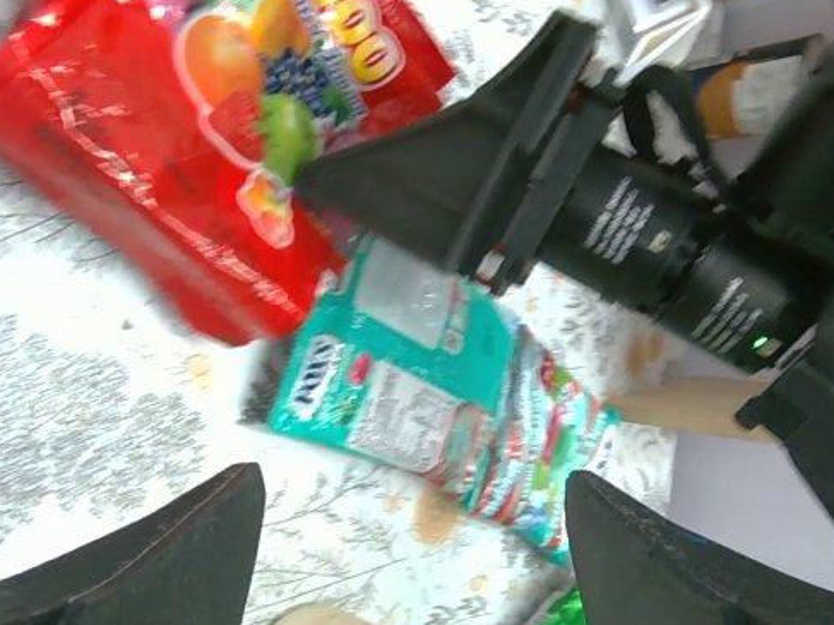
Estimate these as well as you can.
Aligning the TCP with the red bag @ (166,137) requires a shift to the left.
To be level with the red bag, the gripper must still advance 13.5 cm.
